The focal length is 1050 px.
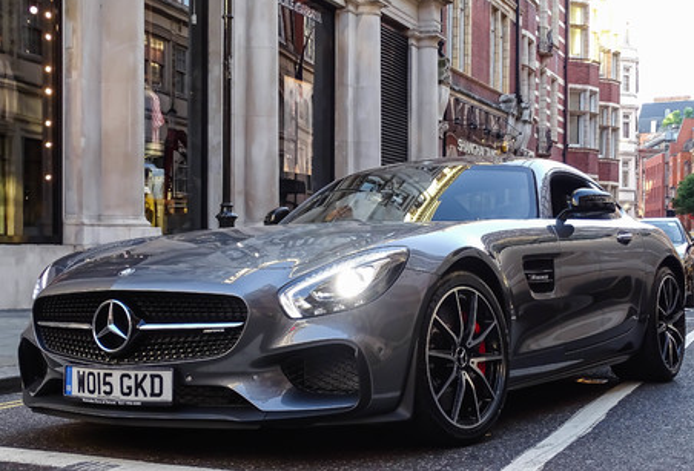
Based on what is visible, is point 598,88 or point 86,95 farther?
point 598,88

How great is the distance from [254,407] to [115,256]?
1.15 meters

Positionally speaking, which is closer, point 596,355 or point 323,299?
point 323,299

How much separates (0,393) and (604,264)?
381 centimetres

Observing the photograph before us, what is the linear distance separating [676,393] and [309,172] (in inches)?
579

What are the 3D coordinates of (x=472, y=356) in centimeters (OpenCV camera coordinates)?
(55, 53, 464)

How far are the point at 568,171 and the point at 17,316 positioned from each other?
7.09 m

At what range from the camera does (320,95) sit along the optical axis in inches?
839

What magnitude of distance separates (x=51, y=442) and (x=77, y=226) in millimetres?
8664

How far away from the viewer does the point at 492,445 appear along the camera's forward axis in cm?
462

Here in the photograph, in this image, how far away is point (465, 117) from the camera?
103 ft

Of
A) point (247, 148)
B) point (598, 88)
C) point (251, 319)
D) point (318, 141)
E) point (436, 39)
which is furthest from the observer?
point (598, 88)

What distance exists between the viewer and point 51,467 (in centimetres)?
411

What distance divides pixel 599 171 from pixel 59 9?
158 feet

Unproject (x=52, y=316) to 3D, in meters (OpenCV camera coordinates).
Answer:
(-1.26, 0.35, 4.50)

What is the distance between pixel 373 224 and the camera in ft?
16.7

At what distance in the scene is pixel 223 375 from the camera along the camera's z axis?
3.98 metres

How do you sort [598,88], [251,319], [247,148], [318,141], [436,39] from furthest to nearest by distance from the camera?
[598,88]
[436,39]
[318,141]
[247,148]
[251,319]

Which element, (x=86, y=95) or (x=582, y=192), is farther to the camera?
(x=86, y=95)

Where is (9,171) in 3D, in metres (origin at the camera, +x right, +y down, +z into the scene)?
(-4.06, -0.78, 12.64)

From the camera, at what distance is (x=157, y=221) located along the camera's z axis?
1522cm

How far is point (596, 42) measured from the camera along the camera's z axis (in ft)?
195

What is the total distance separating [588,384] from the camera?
22.1ft
